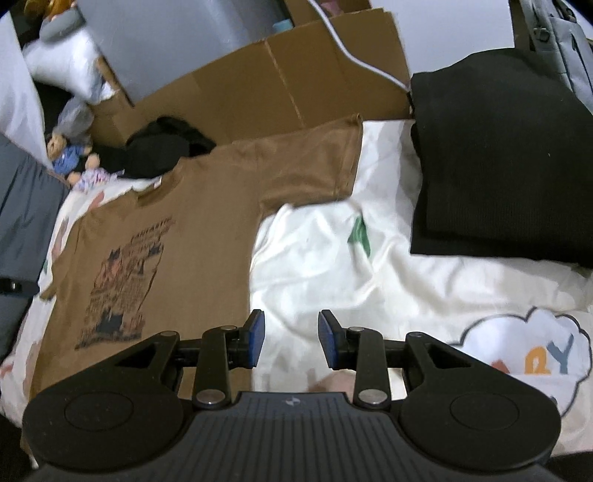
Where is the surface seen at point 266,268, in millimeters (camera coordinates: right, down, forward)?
(-31, 20, 318)

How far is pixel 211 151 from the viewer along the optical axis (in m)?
0.680

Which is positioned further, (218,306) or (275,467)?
(218,306)

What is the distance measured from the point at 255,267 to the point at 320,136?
26.0 cm

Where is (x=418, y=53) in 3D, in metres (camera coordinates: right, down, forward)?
(0.196, -0.310, 0.318)

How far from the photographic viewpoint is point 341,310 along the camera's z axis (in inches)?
9.64

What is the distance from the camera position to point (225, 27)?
1.508 feet

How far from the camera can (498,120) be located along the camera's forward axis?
0.182 m

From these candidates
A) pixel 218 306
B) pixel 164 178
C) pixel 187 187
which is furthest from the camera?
pixel 164 178

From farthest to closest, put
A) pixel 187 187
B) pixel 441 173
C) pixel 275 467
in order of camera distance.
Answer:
pixel 187 187 > pixel 441 173 > pixel 275 467

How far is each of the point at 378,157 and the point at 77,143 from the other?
108.2cm

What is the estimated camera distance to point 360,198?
331mm

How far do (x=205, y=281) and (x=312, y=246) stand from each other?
0.467ft

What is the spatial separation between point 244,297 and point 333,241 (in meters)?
0.117

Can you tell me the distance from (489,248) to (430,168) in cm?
9.1

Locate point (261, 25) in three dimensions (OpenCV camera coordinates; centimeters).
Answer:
(-8.5, -58.9, 53.8)

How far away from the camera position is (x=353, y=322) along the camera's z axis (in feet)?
0.738

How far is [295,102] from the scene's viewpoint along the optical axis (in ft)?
1.638

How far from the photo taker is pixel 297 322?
10.27 inches

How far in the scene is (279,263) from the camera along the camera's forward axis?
317 millimetres

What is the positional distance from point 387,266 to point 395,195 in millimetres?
104

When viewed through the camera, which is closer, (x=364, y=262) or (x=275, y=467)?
(x=275, y=467)

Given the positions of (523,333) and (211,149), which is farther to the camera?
(211,149)
